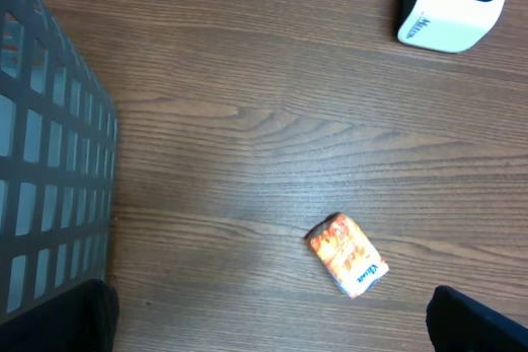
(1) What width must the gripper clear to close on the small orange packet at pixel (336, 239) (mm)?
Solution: 51mm.
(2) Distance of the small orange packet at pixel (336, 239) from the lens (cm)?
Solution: 33.7cm.
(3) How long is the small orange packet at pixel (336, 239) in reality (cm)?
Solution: 8.2cm.
